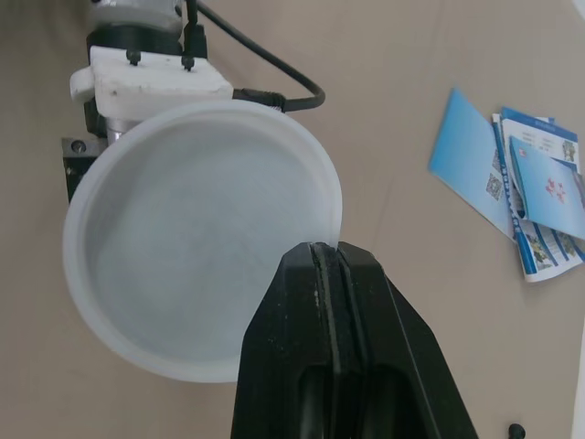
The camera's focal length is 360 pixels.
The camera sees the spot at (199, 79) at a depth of 14.5 cm.
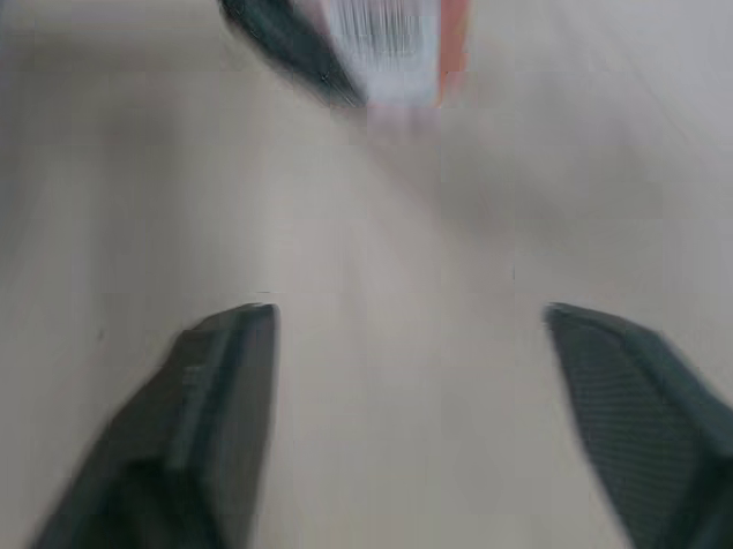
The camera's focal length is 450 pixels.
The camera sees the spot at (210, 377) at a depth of 6.4 cm.
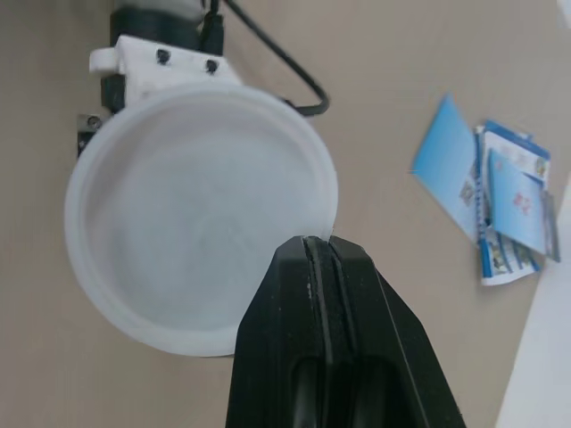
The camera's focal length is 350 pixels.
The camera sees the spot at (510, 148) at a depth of 46.7 cm.
